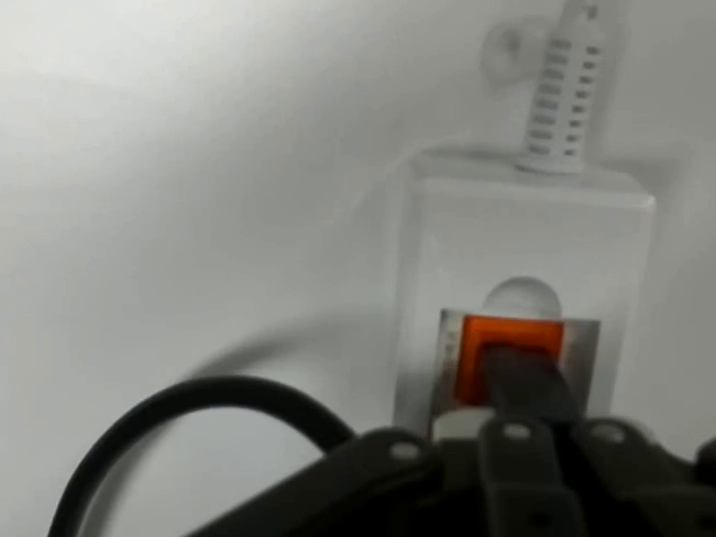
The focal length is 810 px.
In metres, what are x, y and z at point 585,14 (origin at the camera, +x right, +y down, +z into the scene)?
(0.051, -0.057, 0.182)

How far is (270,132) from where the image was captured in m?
0.19

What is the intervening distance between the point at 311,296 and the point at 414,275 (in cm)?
4.0

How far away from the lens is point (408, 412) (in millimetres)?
180

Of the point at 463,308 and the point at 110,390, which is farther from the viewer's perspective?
the point at 110,390

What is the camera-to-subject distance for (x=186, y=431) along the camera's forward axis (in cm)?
21.5

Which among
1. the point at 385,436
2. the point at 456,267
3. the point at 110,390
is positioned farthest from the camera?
the point at 110,390

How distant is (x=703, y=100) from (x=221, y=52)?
0.368ft

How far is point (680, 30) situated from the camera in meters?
0.18

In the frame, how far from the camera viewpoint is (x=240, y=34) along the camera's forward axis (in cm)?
18.7

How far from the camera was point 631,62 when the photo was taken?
187mm

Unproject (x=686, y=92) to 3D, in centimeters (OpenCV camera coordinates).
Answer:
(7.6, -4.1, 18.8)

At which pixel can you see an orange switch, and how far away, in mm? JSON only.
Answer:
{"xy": [508, 332], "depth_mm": 173}

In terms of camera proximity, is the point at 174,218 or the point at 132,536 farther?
the point at 132,536

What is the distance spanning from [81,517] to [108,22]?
5.10 inches

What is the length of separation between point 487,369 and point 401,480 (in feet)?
0.16

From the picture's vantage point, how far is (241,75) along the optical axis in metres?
0.19

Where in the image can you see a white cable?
(568, 95)

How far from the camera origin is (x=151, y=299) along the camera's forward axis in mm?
205
